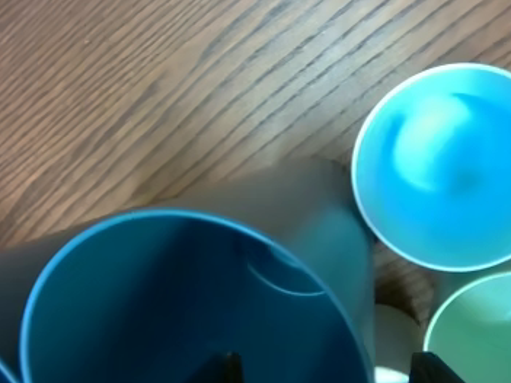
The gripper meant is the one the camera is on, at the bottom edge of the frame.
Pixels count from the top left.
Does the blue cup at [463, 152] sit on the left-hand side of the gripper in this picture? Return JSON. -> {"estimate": false}
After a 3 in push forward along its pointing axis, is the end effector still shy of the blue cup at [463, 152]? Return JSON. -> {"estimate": true}
